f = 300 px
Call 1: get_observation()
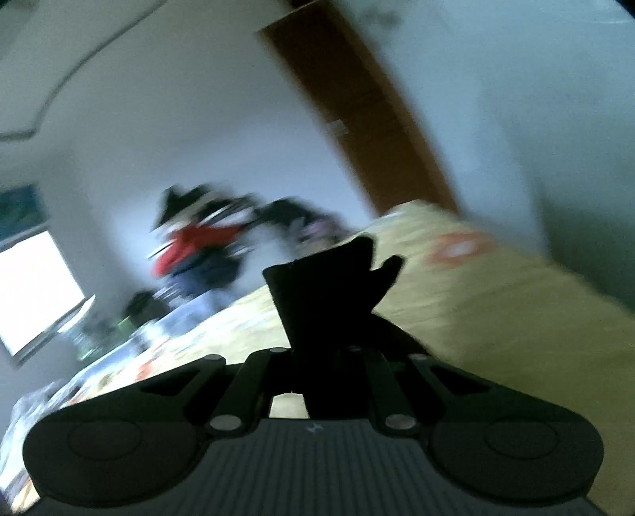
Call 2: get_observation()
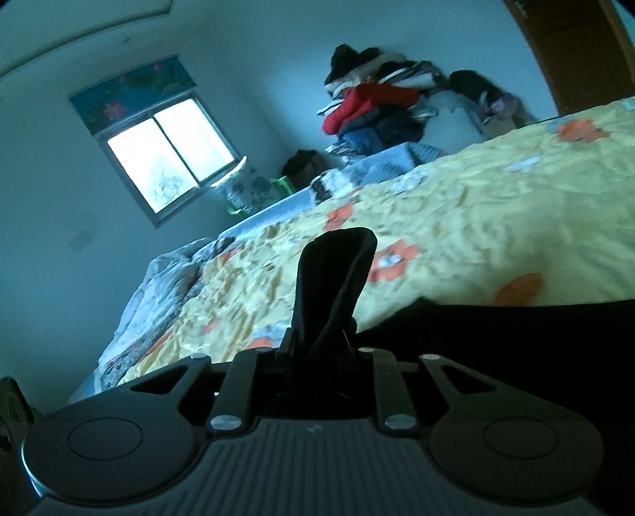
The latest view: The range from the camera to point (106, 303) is 1.77 m.
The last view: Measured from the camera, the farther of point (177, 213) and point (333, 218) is point (177, 213).
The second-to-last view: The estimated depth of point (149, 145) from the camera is 2.32 m.
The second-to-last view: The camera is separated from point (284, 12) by 1.93 m.
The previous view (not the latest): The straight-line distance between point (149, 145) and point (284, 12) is 1.76 m.
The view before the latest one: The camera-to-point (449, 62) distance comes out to 0.64 m.
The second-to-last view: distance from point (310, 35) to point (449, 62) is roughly 1.91 m
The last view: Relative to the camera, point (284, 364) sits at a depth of 0.09 m.
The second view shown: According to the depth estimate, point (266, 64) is 2.43 m from the camera.
